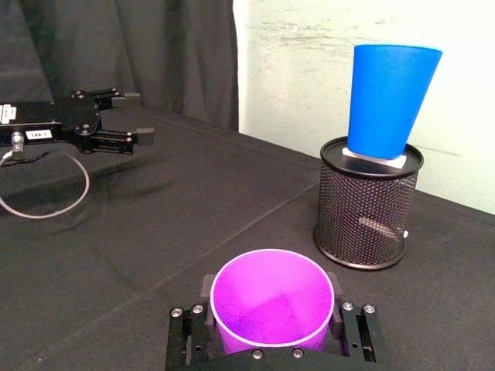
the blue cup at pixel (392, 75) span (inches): 3.2
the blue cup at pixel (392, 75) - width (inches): 2.0
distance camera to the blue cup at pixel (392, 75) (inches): 8.5
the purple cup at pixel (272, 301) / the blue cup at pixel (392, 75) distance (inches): 6.9
